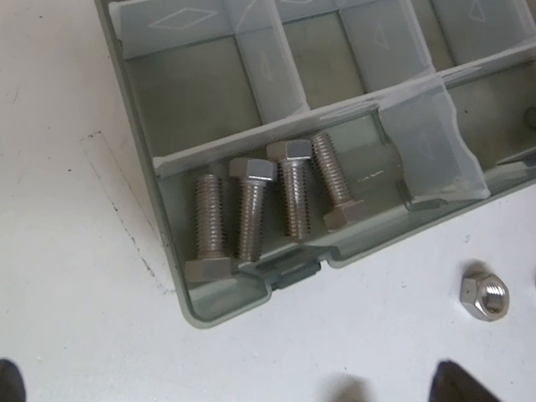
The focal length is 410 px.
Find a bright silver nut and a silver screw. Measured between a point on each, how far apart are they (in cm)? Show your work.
Bright silver nut: pixel (484, 297), depth ~ 24.7 cm
Silver screw: pixel (256, 172), depth ~ 20.5 cm
Difference in the image plane ~ 15.8 cm
Depth difference = 24.7 - 20.5 = 4.2 cm
Distance = sqrt(difference in the image plane**2 + depth difference**2) = sqrt(15.8**2 + 4.2**2) = 16.3 cm
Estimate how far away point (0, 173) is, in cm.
20.3
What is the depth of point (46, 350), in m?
0.194
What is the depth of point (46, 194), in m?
0.206
